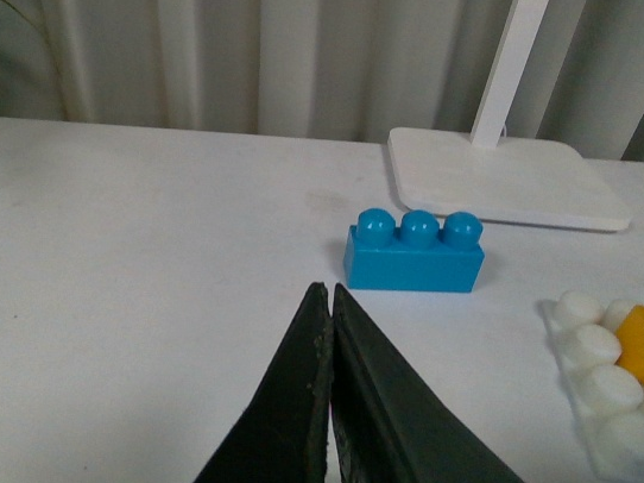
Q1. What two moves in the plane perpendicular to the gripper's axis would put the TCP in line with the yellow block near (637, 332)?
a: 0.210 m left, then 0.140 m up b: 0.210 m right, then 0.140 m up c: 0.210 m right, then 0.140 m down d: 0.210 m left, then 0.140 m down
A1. c

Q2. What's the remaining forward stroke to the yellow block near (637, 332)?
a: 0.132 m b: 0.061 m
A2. a

